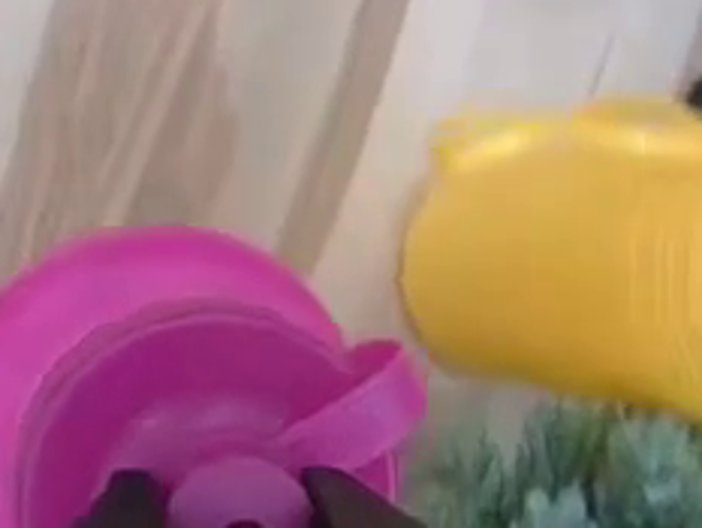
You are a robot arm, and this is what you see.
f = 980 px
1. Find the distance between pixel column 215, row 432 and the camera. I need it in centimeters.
11.2 centimeters
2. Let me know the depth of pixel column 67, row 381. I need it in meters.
0.112 meters
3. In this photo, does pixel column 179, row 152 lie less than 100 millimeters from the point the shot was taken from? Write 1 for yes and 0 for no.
0
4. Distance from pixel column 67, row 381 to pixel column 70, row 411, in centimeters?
0.4 centimeters
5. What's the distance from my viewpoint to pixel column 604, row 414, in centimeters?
25.7 centimeters
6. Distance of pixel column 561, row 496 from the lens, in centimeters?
23.6 centimeters
